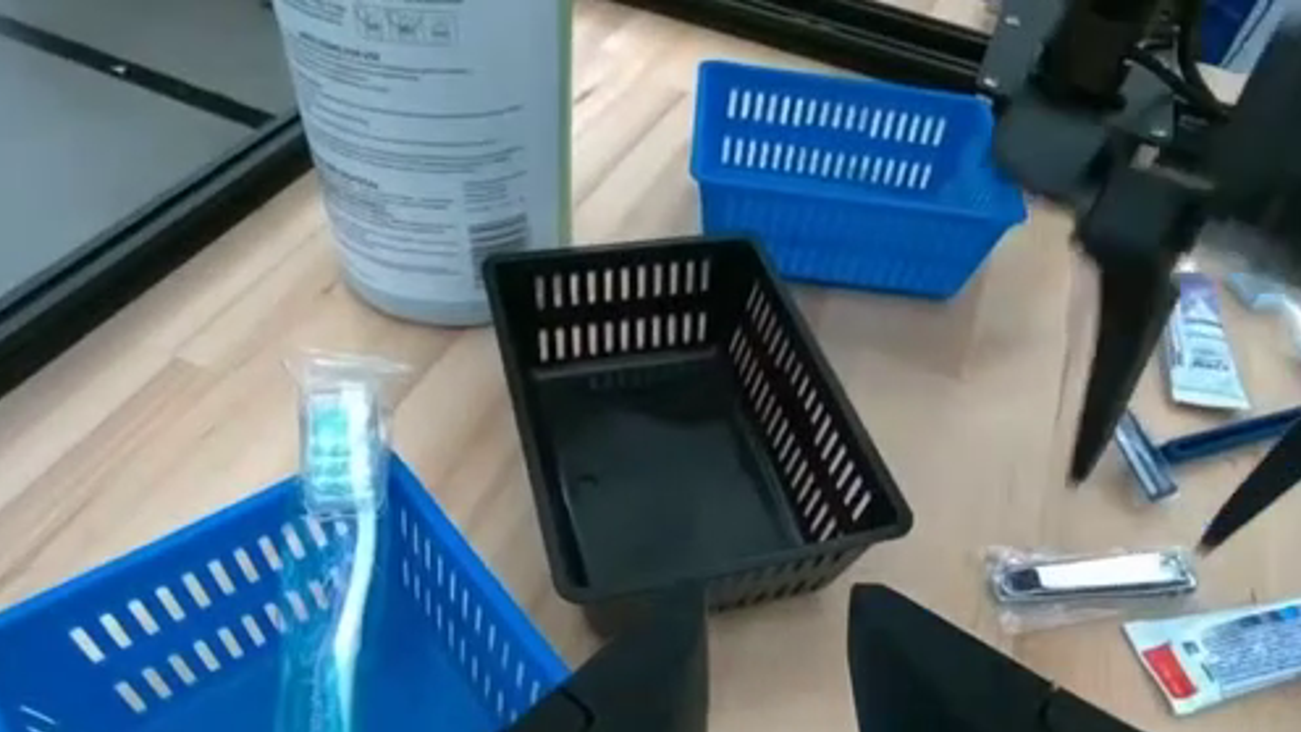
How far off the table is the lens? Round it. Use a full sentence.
The lens's height over the table is 26 centimetres.
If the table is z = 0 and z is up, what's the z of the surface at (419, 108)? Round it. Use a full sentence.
The surface at (419, 108) is 10 centimetres above the table.
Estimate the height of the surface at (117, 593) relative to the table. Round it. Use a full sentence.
Measured up from the table, the surface at (117, 593) is at 5 centimetres.
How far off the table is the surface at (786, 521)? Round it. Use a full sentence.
Measured up from the table, the surface at (786, 521) is at 0 centimetres.
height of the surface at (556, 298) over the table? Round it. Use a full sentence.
Measured up from the table, the surface at (556, 298) is at 4 centimetres.
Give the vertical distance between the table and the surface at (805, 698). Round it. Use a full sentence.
Relative to the table, the height of the surface at (805, 698) is 0 centimetres.
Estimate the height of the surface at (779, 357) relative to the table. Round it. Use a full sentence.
Relative to the table, the height of the surface at (779, 357) is 3 centimetres.
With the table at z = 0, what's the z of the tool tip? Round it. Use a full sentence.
The tool tip's height over the table is 16 centimetres.
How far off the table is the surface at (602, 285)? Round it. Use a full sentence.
Measured up from the table, the surface at (602, 285) is at 4 centimetres.
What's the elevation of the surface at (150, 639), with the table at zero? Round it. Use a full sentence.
The surface at (150, 639) is 3 centimetres above the table.
